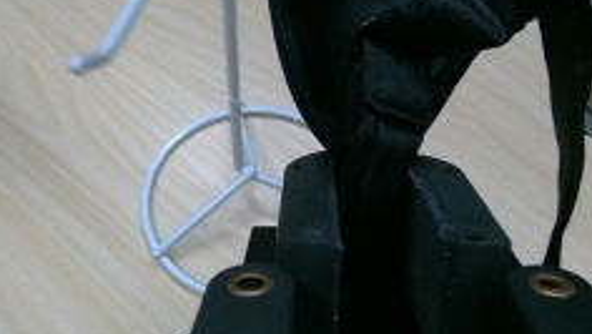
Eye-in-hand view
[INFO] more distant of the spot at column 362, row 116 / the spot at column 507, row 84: The spot at column 507, row 84
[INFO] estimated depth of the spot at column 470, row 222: 0.078m
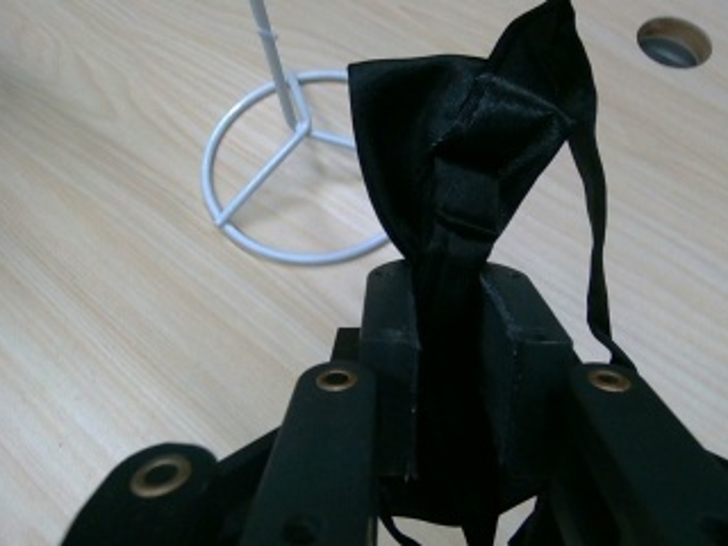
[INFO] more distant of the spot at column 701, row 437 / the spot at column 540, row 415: The spot at column 701, row 437
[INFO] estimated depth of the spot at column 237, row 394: 0.246m
